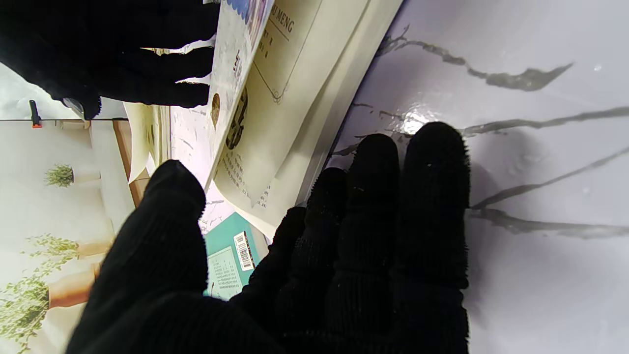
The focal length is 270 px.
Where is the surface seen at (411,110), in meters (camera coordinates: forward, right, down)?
(0.101, 0.040, -0.028)

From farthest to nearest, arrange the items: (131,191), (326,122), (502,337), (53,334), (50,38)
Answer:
(131,191)
(53,334)
(50,38)
(326,122)
(502,337)

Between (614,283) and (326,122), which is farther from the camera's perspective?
(326,122)

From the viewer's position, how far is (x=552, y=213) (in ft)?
0.245

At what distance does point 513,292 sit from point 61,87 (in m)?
0.242

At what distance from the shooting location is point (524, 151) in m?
0.077

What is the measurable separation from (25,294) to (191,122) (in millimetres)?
546

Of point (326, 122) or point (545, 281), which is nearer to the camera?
point (545, 281)

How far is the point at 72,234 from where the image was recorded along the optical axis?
0.641m

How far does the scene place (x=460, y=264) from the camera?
0.227 ft

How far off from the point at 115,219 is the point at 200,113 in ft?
1.997

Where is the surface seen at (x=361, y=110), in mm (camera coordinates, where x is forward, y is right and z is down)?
(119, 26, -33)

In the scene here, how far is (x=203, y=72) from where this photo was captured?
217mm

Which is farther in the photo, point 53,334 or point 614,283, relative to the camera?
point 53,334

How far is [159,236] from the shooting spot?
0.063 metres

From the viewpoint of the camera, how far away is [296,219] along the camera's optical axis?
0.404 ft

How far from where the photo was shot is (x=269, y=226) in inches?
6.42

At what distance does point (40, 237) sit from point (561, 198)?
2.861 ft

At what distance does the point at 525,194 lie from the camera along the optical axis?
79mm

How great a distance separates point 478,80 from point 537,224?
0.152 feet

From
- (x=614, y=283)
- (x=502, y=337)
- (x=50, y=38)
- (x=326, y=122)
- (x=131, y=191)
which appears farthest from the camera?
(x=131, y=191)

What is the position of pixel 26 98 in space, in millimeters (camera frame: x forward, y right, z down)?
(1478, -1561, -495)
